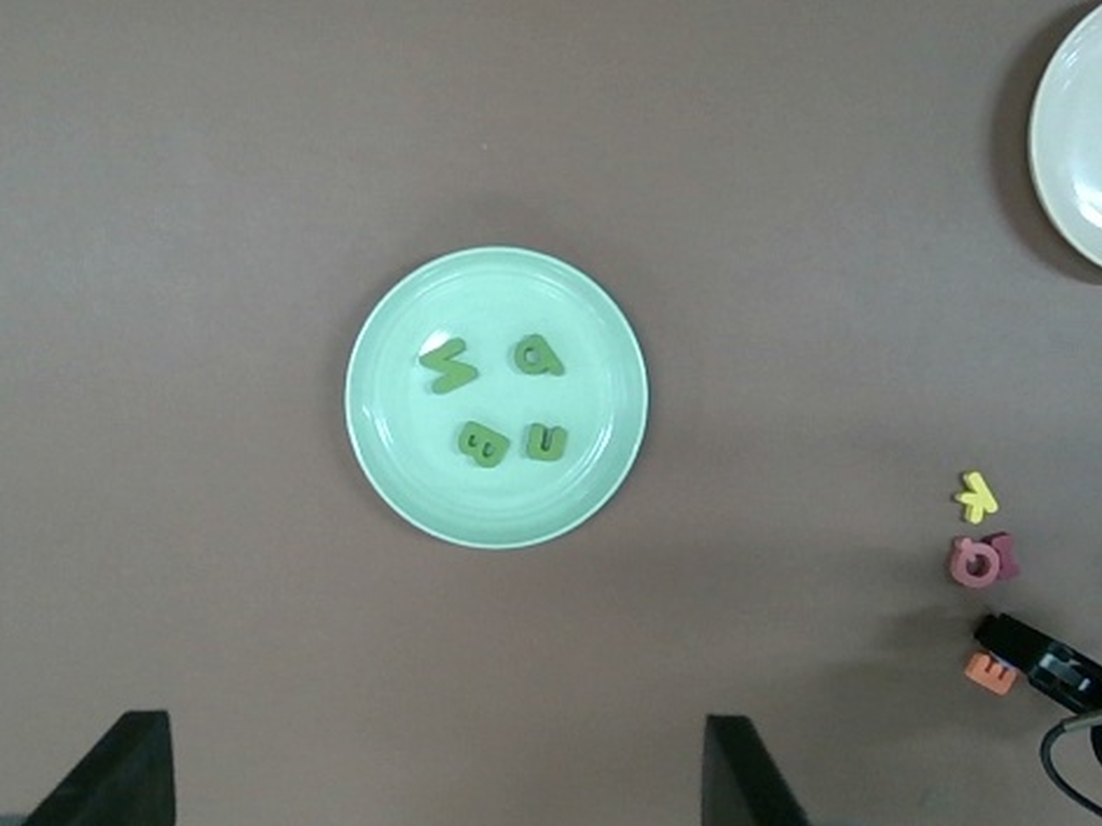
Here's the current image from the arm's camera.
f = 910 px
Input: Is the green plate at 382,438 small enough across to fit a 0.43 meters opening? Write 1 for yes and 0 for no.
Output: 1
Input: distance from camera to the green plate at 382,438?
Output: 0.613 meters
